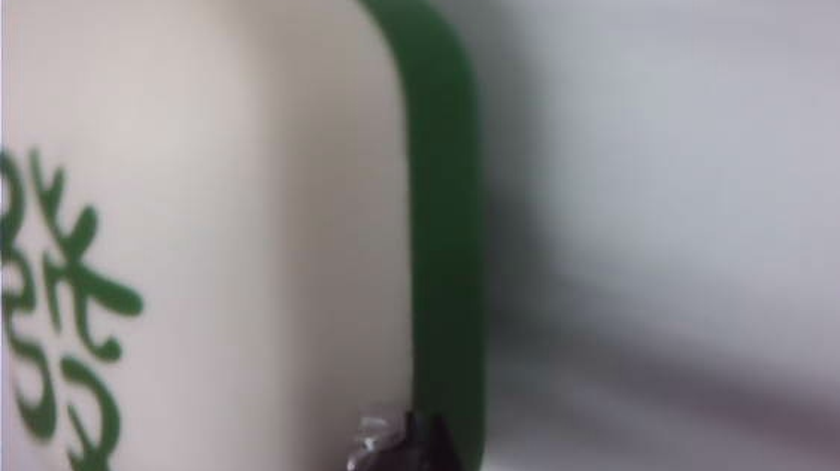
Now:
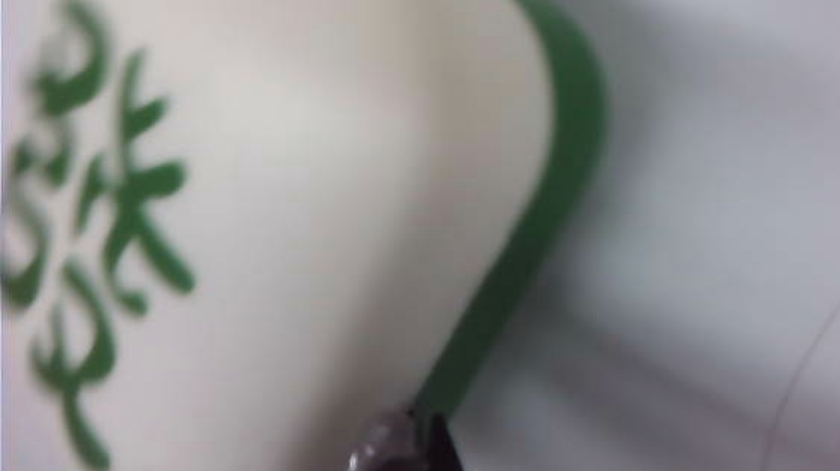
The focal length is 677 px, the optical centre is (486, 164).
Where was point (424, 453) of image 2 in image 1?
on the gripper
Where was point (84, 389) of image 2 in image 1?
moved
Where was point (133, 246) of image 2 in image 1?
moved
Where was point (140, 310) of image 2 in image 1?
moved
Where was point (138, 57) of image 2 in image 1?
moved
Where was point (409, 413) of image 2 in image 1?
on the gripper
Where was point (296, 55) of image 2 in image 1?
out of view
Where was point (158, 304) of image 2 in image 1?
moved
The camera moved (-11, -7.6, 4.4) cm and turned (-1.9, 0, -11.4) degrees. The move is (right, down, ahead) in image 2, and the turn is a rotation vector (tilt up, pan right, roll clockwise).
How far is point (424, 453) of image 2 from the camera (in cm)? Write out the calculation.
Match in image 1: it moves with the camera, so can't triangulate
Estimated depth ≈ 9.0 cm
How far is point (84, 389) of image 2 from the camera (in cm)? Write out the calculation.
Match in image 1: it moved, so can't triangulate
Estimated depth ≈ 9.6 cm
